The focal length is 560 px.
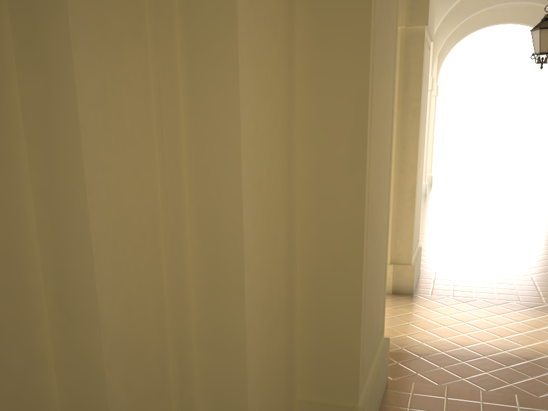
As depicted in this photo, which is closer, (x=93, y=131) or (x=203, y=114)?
(x=93, y=131)

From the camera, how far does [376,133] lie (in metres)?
3.93

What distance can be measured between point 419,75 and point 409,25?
2.03 feet

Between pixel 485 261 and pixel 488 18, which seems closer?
pixel 485 261

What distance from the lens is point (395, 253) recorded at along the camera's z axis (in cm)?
810

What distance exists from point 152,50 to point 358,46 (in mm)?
1400

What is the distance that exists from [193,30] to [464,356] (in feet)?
14.7

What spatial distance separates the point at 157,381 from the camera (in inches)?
106

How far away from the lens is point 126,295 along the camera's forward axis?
2426 millimetres

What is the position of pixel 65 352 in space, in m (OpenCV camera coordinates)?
(-0.89, 0.62, 2.32)

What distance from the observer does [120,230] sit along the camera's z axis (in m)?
2.39

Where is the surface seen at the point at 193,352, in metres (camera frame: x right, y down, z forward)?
(-0.44, 0.80, 2.98)

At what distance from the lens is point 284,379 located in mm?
3599

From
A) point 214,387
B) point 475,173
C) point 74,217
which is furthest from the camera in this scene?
point 475,173

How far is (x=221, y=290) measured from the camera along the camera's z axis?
290 centimetres

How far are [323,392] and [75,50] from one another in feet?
9.09

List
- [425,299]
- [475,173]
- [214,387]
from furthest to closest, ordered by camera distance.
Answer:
1. [475,173]
2. [425,299]
3. [214,387]

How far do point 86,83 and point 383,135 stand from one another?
102 inches

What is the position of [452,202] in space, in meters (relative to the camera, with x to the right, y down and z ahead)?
(5.75, -0.06, 18.24)

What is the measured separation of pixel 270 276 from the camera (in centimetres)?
326

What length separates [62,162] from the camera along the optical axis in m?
2.19

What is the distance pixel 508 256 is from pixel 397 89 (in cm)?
458

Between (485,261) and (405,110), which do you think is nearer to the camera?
(405,110)
